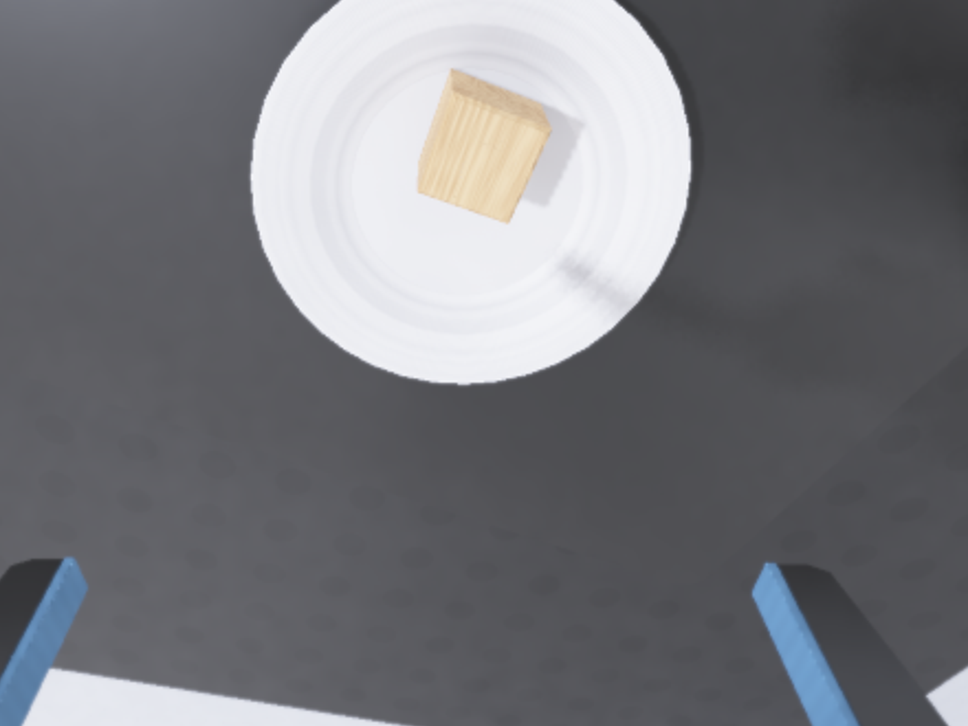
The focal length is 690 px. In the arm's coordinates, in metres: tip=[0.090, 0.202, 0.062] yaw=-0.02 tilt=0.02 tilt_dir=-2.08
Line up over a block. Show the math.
Block: pixel (482, 148)
Going straight down, the gripper lands at: (426, 174)
Offset right in the image ~ 0.017 m
Offset up in the image ~ 0.008 m
Image right, in the arm's axes = (cos(yaw), sin(yaw)) = (cos(-0.02), sin(-0.02)) = (1.000, -0.020)
Image up, in the arm's axes = (-sin(yaw), cos(yaw)) = (0.020, 1.000)
Move = offset right * image right + offset up * image up = 0.017 * (1.000, -0.020) + 0.008 * (0.020, 1.000) = (0.017, 0.008) m
Goal = tip + move = (0.090, 0.202) + (0.017, 0.008) = (0.107, 0.210) m
Length of the move = sqrt(0.017**2 + 0.008**2) = 0.019 m
Lined up before the move (within 0.02 m)? 0.019 < 0.02, so yes
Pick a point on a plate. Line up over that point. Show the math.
Plate: pixel (436, 256)
Going straight down, the gripper lands at: (426, 174)
Offset right in the image ~ 0.004 m
Offset up in the image ~ -0.044 m
Image right, in the arm's axes = (cos(yaw), sin(yaw)) = (cos(-0.02), sin(-0.02)) = (1.000, -0.020)
Image up, in the arm's axes = (-sin(yaw), cos(yaw)) = (0.020, 1.000)
Move = offset right * image right + offset up * image up = 0.004 * (1.000, -0.020) + (-0.044) * (0.020, 1.000) = (0.003, -0.044) m
Goal = tip + move = (0.090, 0.202) + (0.003, -0.044) = (0.093, 0.158) m
Length of the move = sqrt(0.003**2 + (-0.044)**2) = 0.044 m
Lined up before the move (within 0.02 m)? 0.044 >= 0.02, so no
